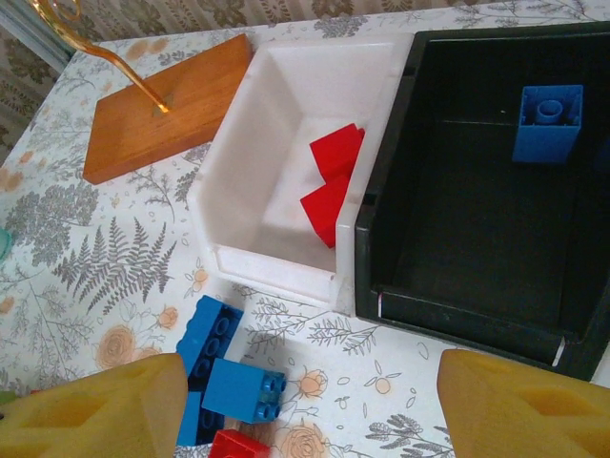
the black tray @ <457, 320> side relative to gripper (left/right): Right.
the white tray @ <277, 268> side relative to gripper (left/right): Left.
gripper approach offset of the white tray @ <277, 268>: 141 mm.
